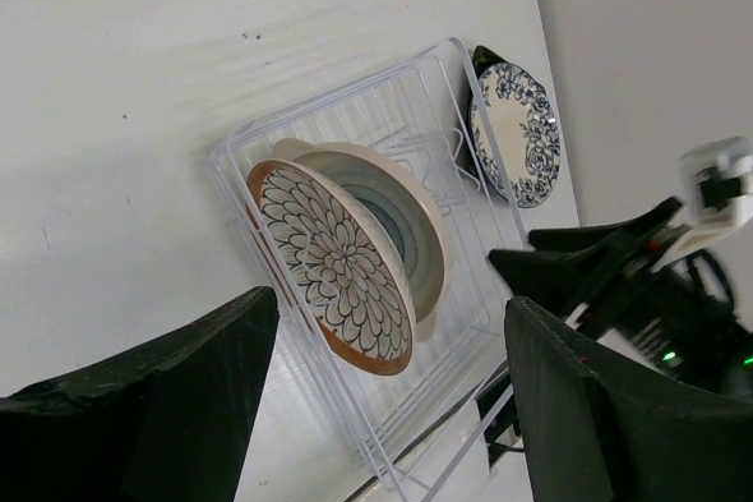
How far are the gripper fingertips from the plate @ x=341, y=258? Approximately 29.2 cm.
